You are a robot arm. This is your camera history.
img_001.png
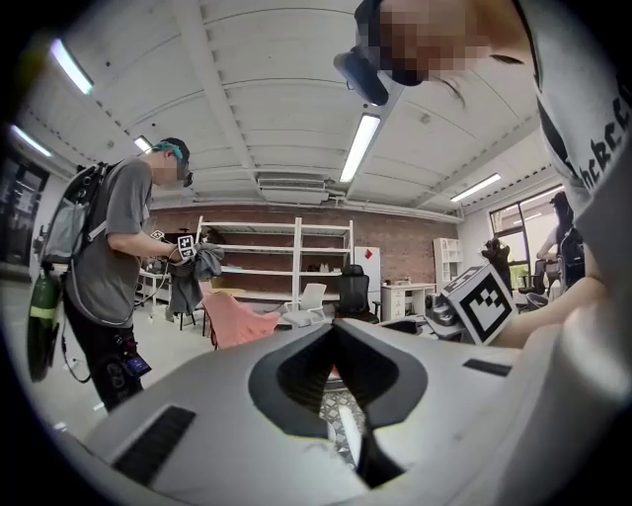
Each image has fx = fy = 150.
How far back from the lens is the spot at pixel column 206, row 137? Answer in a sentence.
It's roughly 1.53 meters from the lens.
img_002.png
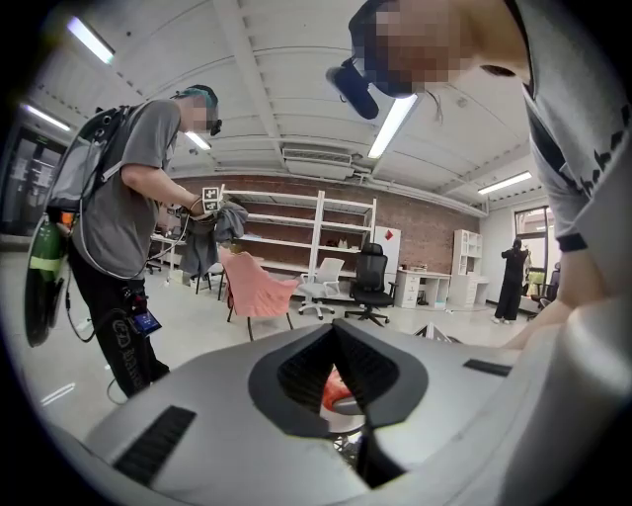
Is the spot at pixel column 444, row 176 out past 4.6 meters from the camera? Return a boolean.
false
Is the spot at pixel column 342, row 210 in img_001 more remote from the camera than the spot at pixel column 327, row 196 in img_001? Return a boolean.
true
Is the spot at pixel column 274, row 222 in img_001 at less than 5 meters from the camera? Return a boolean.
true
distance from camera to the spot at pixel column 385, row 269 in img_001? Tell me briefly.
Depth: 3.25 meters.
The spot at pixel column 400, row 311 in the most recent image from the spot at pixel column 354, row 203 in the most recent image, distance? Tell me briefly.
Around 2.15 meters.
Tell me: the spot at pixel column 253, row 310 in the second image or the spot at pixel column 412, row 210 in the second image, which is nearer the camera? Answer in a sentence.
Pretty sure it's the spot at pixel column 253, row 310 in the second image.
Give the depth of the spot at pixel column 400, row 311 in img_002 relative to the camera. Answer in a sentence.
The camera is 2.46 meters from the spot at pixel column 400, row 311 in img_002.
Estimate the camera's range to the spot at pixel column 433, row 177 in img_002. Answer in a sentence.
The spot at pixel column 433, row 177 in img_002 sits about 2.65 meters away.
